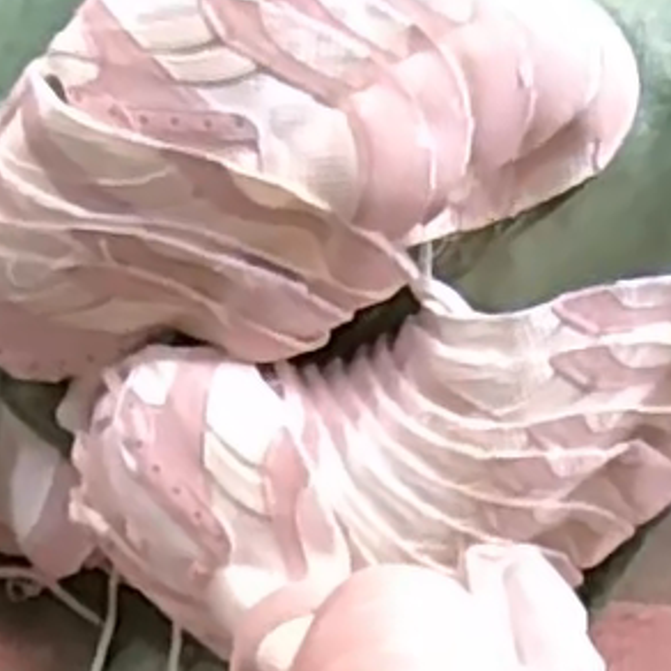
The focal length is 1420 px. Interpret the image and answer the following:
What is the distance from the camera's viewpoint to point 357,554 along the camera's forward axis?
0.744 meters

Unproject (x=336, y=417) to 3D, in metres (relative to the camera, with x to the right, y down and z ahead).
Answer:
(0.001, 0.044, 0.774)

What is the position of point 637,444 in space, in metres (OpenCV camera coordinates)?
(0.168, 0.061, 0.778)

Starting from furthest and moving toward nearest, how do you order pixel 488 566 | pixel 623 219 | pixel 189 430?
1. pixel 623 219
2. pixel 189 430
3. pixel 488 566

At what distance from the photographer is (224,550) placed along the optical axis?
29.43 inches

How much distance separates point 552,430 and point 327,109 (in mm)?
207

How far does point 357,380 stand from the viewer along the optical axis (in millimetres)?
793

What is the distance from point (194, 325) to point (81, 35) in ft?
0.532

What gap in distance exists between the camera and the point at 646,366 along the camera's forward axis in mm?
755

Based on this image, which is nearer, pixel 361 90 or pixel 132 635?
pixel 361 90

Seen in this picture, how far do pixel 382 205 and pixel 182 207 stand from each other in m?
0.103

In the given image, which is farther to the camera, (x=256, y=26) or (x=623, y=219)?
(x=623, y=219)

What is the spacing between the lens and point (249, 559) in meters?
0.742

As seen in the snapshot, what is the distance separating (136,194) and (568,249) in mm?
256

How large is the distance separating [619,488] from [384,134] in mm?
246

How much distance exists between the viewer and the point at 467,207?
798 millimetres

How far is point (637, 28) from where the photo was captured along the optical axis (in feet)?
2.671

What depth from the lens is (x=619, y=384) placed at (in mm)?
758

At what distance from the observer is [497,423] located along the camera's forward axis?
0.737m

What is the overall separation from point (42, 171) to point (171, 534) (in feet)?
0.657

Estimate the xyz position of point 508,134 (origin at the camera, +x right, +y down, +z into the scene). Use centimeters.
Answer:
(9.1, -10.5, 73.6)

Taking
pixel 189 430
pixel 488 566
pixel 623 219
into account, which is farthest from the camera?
pixel 623 219

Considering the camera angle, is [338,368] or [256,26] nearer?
[256,26]
